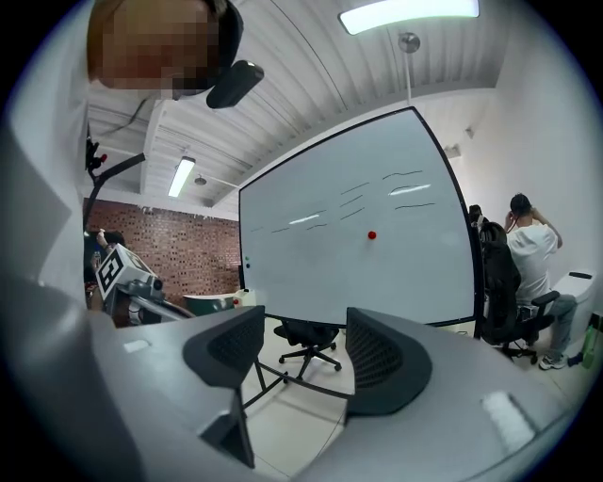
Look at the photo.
(1) Which is the closer of the two, the small red magnet at 372,236 or the big whiteboard at 320,259? Reply in plain English.
Solution: In this photo, of the small red magnet at 372,236 and the big whiteboard at 320,259, the one closer to the camera is the small red magnet.
(2) Which is the closer of the two, the spot at 430,222 or the spot at 291,172? Reply in plain English.
Solution: In this photo, of the spot at 430,222 and the spot at 291,172, the one closer to the camera is the spot at 430,222.
(3) Which is the closer of the two, the spot at 427,170 or the spot at 187,283? Reply in plain English.
Solution: In this photo, of the spot at 427,170 and the spot at 187,283, the one closer to the camera is the spot at 427,170.
